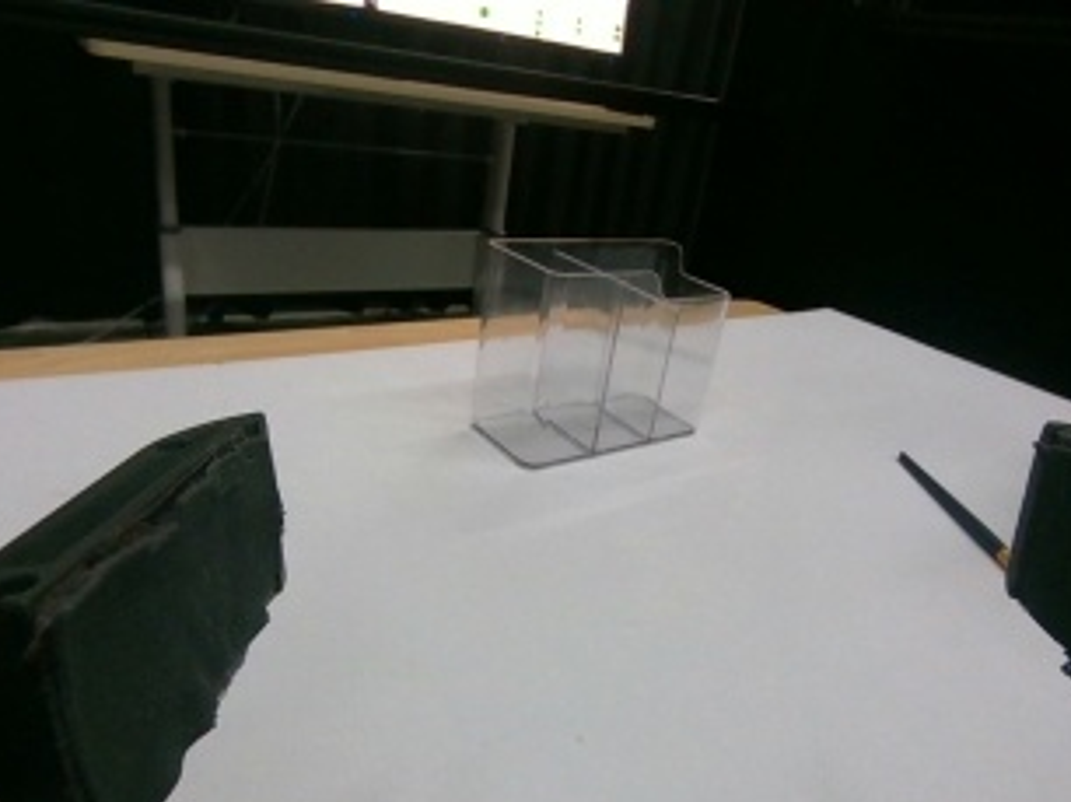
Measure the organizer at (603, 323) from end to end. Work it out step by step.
True span ≈ 13.2 cm
Endpoints: (481, 351), (715, 351)
Apparent span = 715 − 481 = 234 px
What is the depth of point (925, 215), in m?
1.293
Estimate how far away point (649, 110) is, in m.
1.465
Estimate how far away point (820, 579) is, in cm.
33.4
